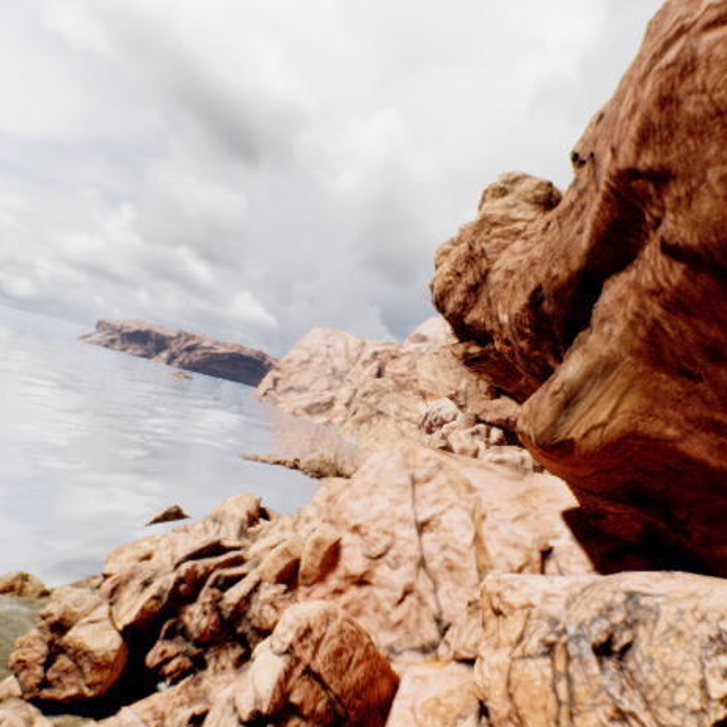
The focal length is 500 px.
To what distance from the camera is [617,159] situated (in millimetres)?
10133

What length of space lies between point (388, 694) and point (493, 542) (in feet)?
18.1

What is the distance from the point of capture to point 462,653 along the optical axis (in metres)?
14.1

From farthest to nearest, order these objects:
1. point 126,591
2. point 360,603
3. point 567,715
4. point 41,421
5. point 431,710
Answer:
point 41,421
point 126,591
point 360,603
point 431,710
point 567,715

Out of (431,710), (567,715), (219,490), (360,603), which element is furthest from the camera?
(219,490)

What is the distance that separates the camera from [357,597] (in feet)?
60.8

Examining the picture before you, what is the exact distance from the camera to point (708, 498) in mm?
9824

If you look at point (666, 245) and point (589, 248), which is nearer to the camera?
point (666, 245)

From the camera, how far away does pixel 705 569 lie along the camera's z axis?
10.9m

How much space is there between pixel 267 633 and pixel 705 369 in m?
16.6

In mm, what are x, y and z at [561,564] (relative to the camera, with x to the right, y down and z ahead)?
(5957, 6080, 14656)

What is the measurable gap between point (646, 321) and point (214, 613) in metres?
17.3

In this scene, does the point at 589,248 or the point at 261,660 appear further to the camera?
the point at 261,660

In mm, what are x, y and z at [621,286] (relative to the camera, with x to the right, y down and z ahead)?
(5496, -1604, 10764)

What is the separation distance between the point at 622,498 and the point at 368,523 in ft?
32.2

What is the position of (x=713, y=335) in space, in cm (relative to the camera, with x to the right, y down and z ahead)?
(635, -48, 906)

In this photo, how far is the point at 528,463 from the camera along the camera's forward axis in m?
76.1

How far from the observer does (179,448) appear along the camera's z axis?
5955 cm

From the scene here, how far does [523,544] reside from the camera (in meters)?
15.4

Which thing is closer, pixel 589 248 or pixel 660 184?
pixel 660 184

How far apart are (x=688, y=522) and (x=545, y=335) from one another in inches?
267

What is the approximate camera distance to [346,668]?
44.0 ft

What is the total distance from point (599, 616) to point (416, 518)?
8.66 metres
